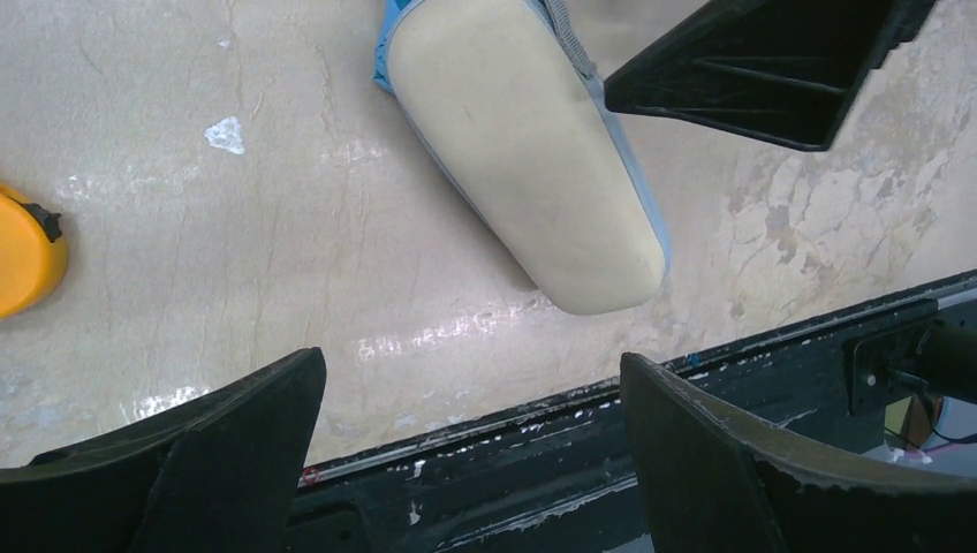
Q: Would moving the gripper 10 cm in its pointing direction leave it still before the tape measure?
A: Nope.
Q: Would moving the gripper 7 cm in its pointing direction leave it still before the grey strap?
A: Yep.
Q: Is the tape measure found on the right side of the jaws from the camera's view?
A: Nope.
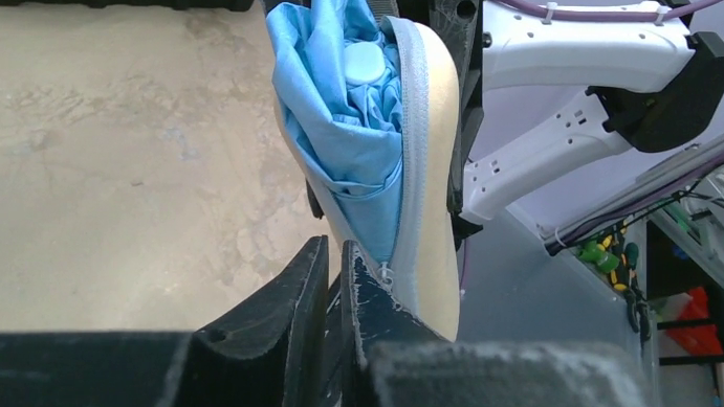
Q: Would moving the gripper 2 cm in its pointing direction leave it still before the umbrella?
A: Yep.
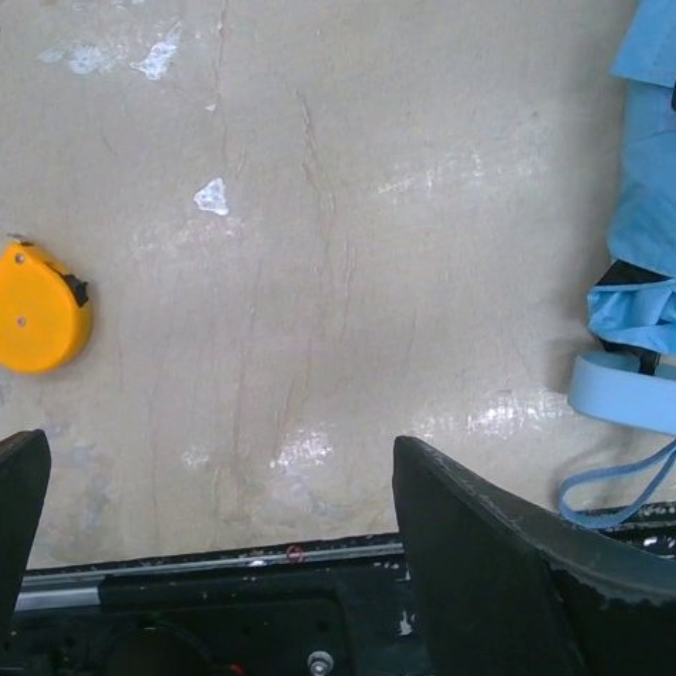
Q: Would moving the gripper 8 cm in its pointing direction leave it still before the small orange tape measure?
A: Yep.
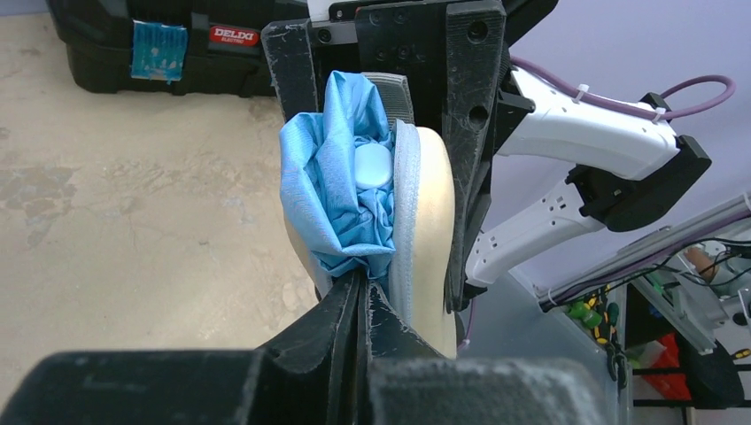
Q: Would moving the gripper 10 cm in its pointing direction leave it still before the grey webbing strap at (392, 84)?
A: Nope.
